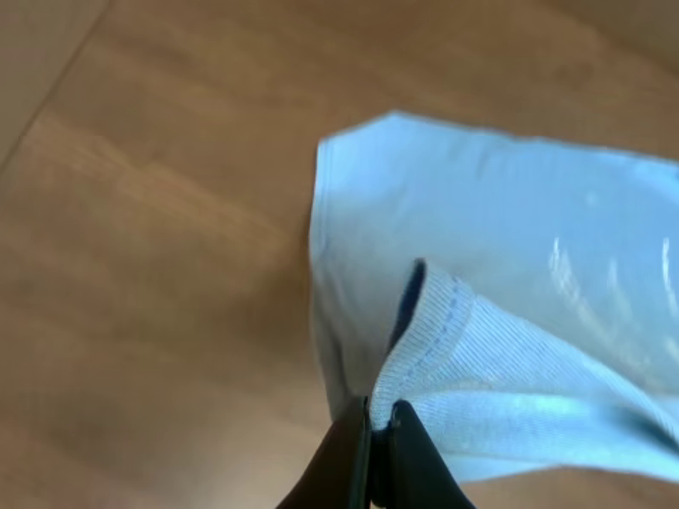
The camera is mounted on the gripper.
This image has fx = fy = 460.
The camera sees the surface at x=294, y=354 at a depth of 0.47 m.
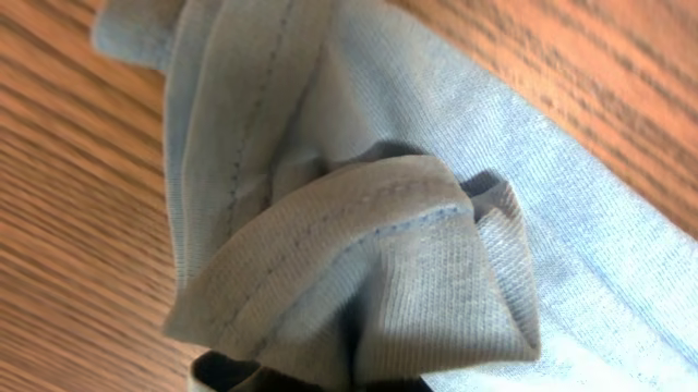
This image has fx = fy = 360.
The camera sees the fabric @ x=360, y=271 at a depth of 0.08 m.
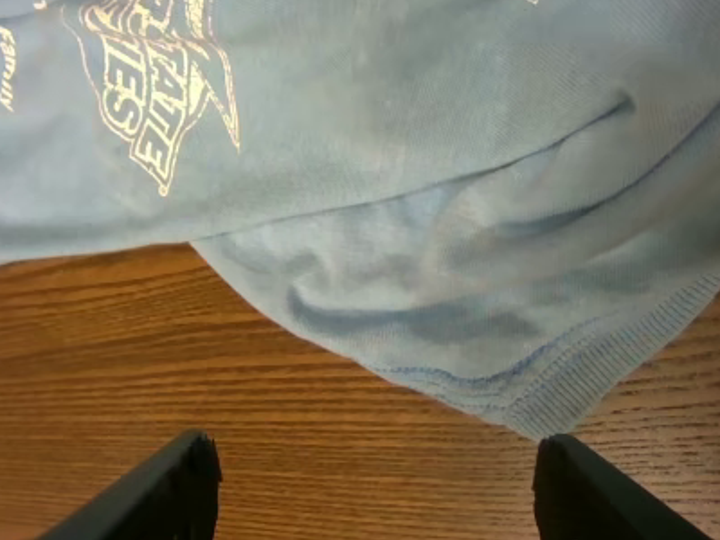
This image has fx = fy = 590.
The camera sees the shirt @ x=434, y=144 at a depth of 0.15 m.
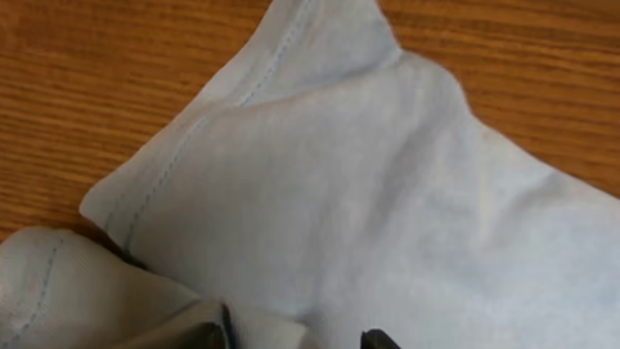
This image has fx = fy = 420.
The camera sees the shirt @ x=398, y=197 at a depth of 0.14 m.
